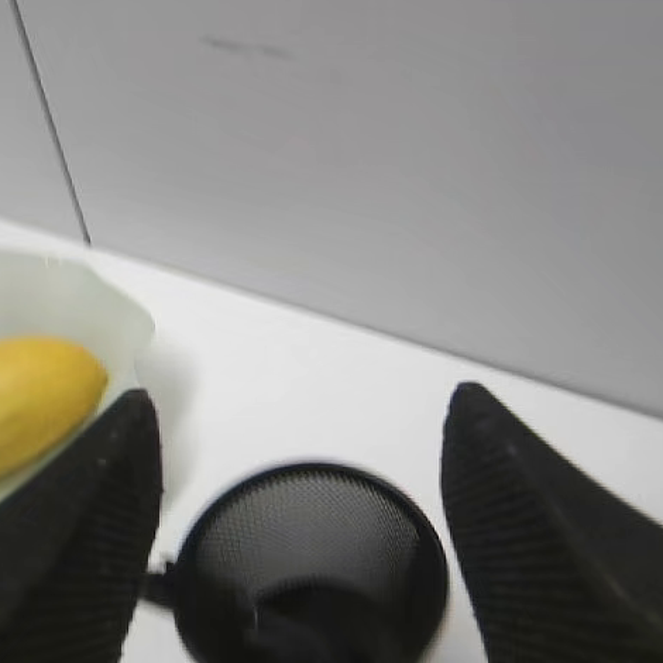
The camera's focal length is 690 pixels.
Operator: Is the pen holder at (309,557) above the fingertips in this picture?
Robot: no
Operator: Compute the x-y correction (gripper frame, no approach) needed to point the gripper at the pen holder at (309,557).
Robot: 0.2 centimetres to the right, 9.6 centimetres down
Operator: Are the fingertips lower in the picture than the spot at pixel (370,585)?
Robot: no
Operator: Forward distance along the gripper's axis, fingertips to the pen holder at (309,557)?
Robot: 7.1 centimetres
